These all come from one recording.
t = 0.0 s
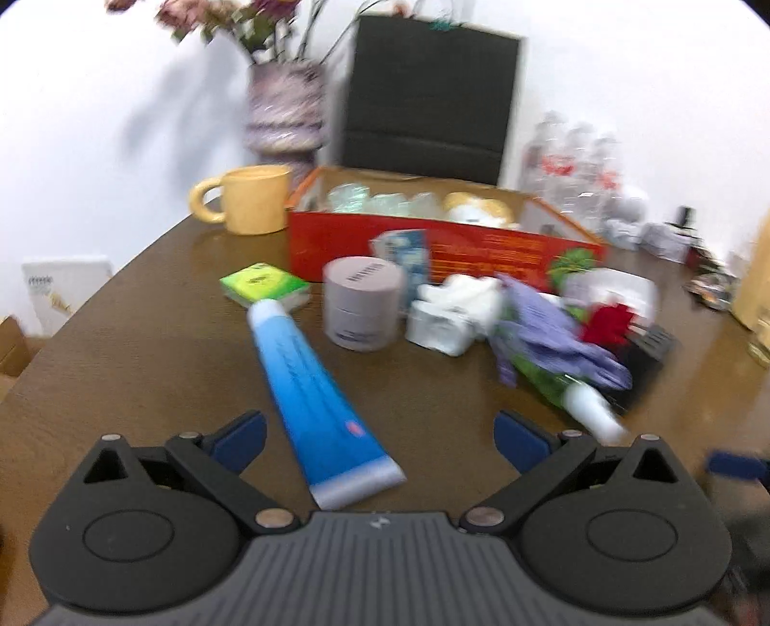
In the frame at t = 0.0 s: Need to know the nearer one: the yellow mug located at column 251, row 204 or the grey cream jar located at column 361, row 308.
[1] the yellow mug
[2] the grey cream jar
[2]
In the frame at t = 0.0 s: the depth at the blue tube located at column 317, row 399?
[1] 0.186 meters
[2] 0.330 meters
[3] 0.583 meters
[1]
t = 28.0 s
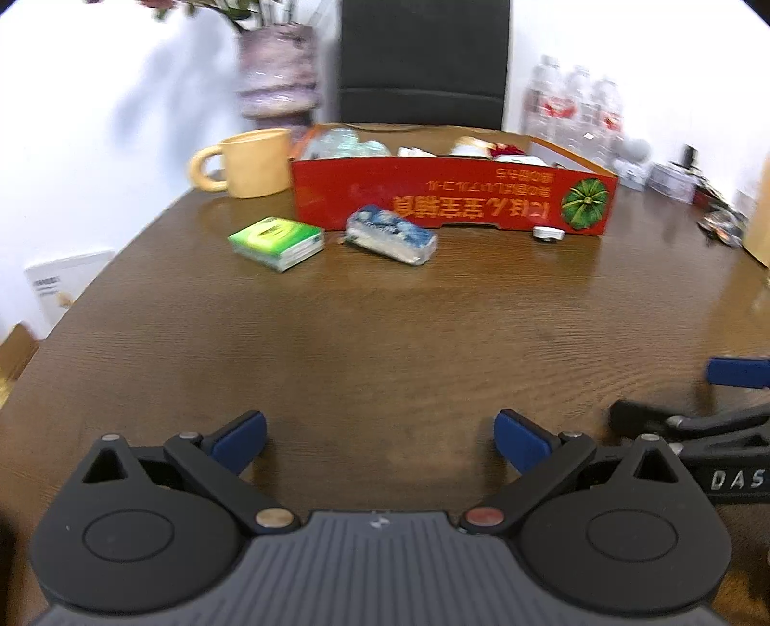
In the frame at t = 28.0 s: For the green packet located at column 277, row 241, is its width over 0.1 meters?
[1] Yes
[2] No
[2]
